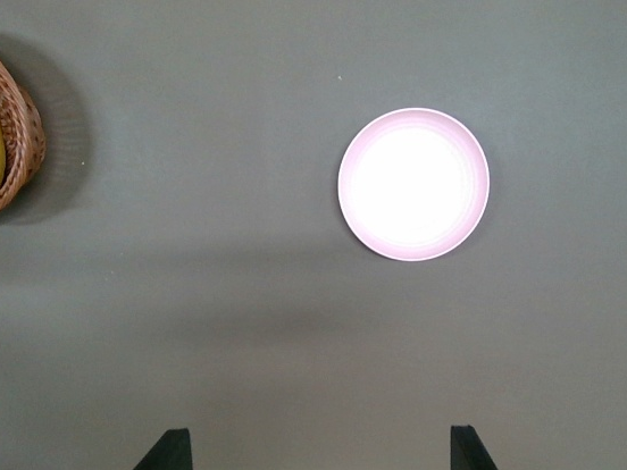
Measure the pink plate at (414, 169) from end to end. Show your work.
Real span ~ 19.8 cm
Edge pixels: (414, 108), (414, 260)
Span in the image = 260 - 108 = 152 px
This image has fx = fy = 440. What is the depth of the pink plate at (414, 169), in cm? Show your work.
Distance = focal length * real span / span in the image = 440 * 19.8 / 152 = 57.3 cm
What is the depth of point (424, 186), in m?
0.586
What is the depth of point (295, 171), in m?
0.598
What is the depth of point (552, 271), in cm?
61.0
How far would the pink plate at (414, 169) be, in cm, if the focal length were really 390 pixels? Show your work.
Distance = focal length * real span / span in the image = 390 * 19.8 / 152 = 50.8 cm
